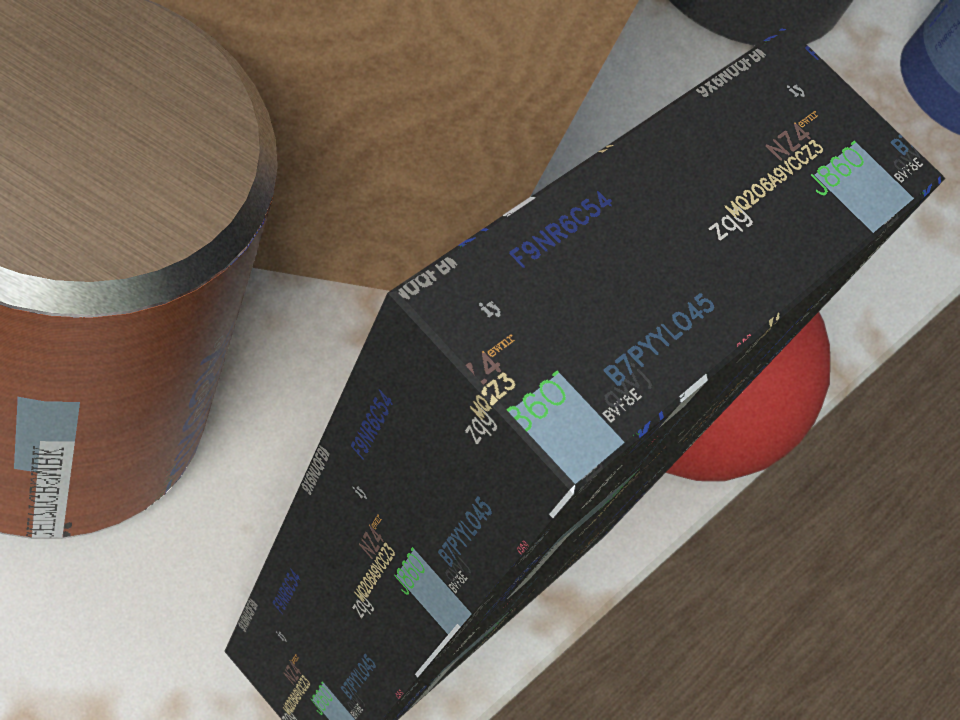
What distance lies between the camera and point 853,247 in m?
0.231

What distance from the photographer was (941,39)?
478 millimetres

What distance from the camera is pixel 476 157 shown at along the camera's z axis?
0.346 m

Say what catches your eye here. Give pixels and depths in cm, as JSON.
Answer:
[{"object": "box", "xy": [564, 376], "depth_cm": 20.3}]

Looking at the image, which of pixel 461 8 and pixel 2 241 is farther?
pixel 461 8

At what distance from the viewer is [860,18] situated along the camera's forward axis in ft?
1.664

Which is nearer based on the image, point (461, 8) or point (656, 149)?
point (656, 149)

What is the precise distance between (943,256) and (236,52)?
25.0 cm

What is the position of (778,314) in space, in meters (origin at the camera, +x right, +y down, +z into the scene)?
(0.045, -0.007, 0.220)

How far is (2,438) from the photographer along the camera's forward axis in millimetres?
289

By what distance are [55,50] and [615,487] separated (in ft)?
0.422

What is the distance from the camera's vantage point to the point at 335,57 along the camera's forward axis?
0.316 metres

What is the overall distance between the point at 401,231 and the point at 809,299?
0.517 ft

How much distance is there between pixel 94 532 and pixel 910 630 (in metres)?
1.219

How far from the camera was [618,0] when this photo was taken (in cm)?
30.1

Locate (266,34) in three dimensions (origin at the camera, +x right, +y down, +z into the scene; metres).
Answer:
(-0.045, -0.069, 0.310)

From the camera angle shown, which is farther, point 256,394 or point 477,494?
point 256,394

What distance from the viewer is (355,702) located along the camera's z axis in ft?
0.963
